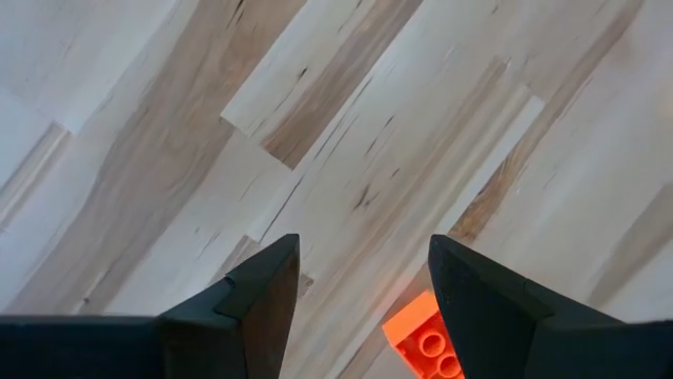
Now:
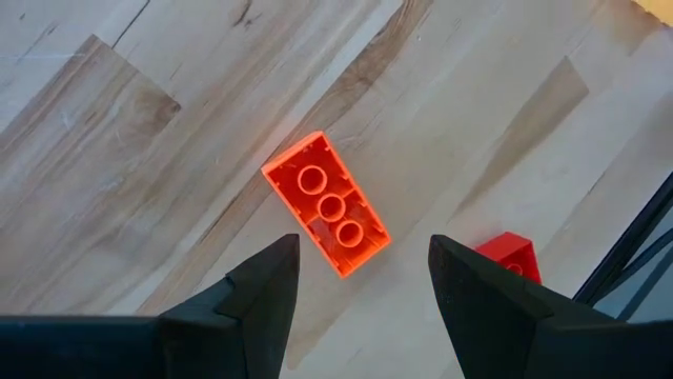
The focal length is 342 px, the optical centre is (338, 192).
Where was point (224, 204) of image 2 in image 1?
[350, 356]
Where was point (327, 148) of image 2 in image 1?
hidden
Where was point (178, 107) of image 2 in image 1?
[311, 281]
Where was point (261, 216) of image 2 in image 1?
[381, 362]
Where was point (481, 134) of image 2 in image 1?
[582, 265]
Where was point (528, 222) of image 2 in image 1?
hidden
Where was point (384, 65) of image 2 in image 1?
[486, 219]
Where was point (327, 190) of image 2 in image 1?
[445, 351]
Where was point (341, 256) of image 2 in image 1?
out of view
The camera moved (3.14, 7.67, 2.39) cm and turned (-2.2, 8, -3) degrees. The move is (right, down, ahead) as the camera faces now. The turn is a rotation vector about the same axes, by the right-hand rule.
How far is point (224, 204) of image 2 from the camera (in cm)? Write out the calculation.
Same point in image 1: (350, 356)
Lens distortion: small
With the camera's turn undone = (350, 356) rotated by (2.2, -8, 3) degrees = (294, 340)
Disparity in y = 340 - 204 = 136 px
Pixels from centre = 340 - 192 = 148 px
Depth = (focal length × move down - pixels from centre × move ahead) / disparity = (342 × 7.67 - 148 × 2.39) / 136 = (2623.14 - 353.72) / 136 = 2269.42 / 136 = 16.7 cm
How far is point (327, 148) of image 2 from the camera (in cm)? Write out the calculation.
Same point in image 1: hidden, so can't triangulate
Depth ≈ 15.3 cm
